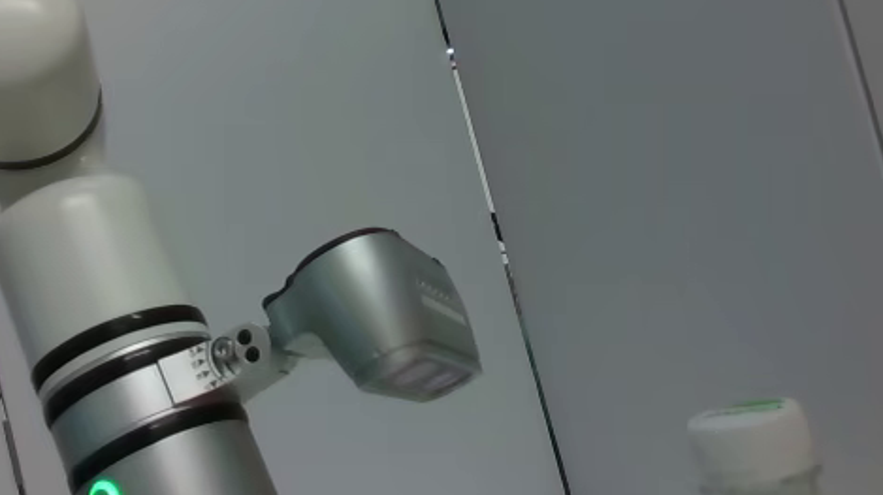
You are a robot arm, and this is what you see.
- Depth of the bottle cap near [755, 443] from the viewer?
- 30.8 cm.
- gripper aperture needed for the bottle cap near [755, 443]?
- 3.1 cm.
